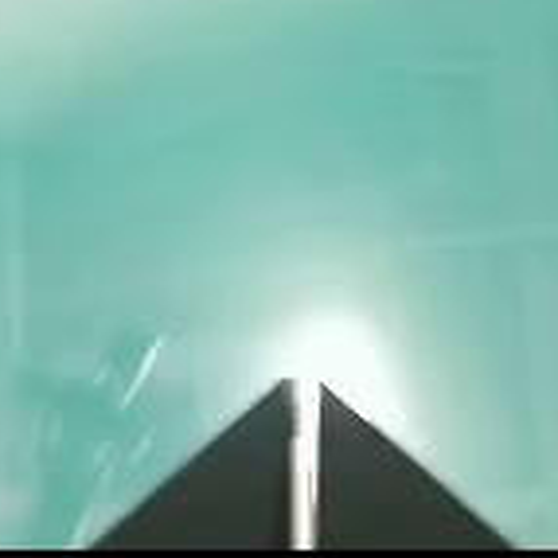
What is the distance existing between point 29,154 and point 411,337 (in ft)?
0.84

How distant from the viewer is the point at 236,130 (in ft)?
1.56

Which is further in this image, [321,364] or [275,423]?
[321,364]

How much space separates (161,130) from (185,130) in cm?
1.5

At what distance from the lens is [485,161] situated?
0.42 metres

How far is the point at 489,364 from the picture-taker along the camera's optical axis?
41.6 centimetres

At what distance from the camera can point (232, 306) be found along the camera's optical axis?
0.47 metres

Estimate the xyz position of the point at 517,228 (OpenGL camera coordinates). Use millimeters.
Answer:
(110, 23, -416)

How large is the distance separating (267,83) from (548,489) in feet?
0.80

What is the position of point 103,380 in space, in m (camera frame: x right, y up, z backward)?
(-0.098, -0.057, -0.499)

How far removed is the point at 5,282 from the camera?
1.721 ft

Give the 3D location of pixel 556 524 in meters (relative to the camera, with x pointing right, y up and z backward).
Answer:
(0.122, -0.109, -0.400)

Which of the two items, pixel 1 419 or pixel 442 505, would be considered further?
pixel 1 419

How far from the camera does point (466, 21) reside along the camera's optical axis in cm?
43.0

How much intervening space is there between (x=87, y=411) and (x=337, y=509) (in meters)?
0.40

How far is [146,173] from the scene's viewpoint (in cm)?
49.7

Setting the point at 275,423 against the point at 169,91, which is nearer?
the point at 275,423

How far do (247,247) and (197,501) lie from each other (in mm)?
356

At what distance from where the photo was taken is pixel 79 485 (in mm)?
500

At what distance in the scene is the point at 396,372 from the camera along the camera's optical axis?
0.43 metres

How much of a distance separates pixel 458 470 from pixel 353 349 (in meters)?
0.08
